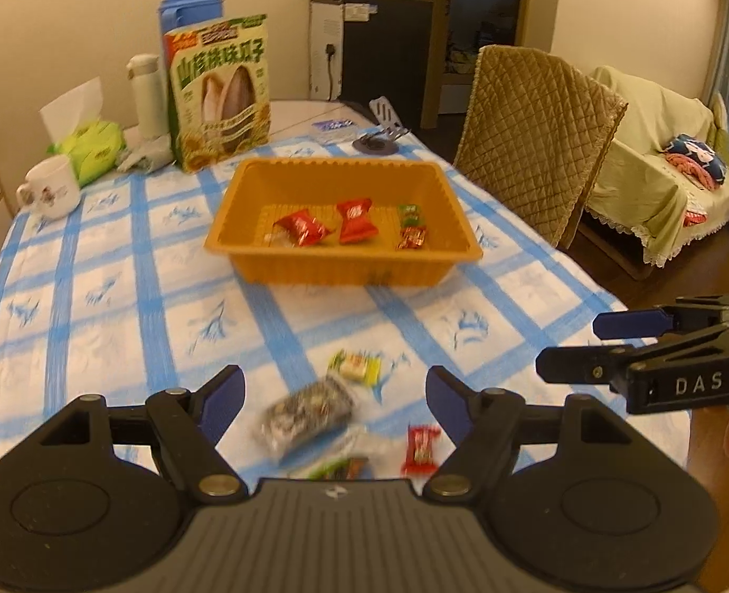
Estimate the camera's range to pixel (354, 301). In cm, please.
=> About 40.6 cm from the camera.
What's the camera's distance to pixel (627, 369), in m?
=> I'd say 0.143 m.
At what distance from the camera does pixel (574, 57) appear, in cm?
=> It's roughly 160.0 cm from the lens.
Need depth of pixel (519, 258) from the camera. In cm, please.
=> 48.4 cm or so.
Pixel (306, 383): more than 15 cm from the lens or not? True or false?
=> true
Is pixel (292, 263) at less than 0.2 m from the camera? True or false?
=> false
